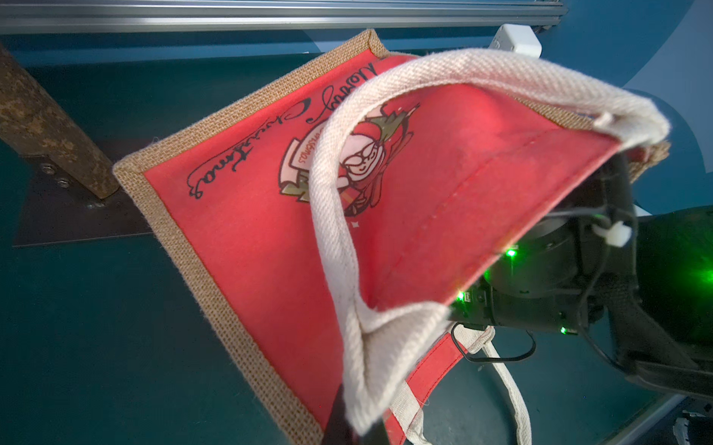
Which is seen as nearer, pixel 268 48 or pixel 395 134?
pixel 395 134

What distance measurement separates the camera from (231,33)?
0.428 meters

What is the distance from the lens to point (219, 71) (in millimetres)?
426

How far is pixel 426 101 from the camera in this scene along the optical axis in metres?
0.117

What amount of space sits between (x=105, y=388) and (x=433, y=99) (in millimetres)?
357

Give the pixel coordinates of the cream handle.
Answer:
(347, 240)

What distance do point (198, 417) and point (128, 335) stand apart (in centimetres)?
10.7

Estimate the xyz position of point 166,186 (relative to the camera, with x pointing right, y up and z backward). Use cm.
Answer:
(-12.1, 2.1, -16.1)

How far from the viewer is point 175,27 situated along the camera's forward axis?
37.3 cm

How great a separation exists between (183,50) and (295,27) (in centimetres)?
18.4

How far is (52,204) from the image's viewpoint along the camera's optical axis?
0.945 feet

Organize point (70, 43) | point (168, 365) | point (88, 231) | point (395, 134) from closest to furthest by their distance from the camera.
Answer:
point (395, 134), point (168, 365), point (88, 231), point (70, 43)

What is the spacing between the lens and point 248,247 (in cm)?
13.8

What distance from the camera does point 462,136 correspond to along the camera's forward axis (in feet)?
0.298

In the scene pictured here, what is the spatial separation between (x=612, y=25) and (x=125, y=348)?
0.902 metres

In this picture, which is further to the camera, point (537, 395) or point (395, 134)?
point (537, 395)

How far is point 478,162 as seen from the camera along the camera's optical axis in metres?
0.083

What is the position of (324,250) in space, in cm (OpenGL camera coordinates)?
(-1.2, -1.0, -9.5)
